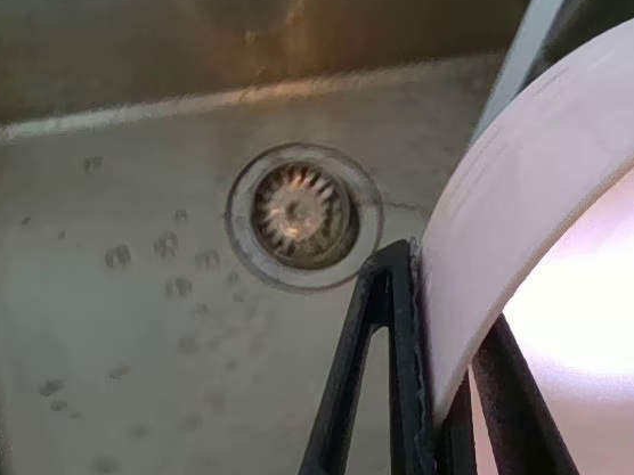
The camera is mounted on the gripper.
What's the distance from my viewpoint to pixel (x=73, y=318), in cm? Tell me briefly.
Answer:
In this image, the depth of pixel (x=73, y=318) is roughly 52.3 centimetres.
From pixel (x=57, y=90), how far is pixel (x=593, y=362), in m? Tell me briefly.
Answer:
distance from pixel (x=57, y=90) to pixel (x=593, y=362) is roughly 0.454 metres
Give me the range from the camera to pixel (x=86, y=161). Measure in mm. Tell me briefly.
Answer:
The camera is separated from pixel (x=86, y=161) by 566 millimetres.
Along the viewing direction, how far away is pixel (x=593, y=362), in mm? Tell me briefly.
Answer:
From the viewpoint of this photo, pixel (x=593, y=362) is 187 millimetres away.
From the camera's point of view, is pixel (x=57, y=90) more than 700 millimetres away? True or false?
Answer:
False
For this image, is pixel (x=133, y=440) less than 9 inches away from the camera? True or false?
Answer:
False
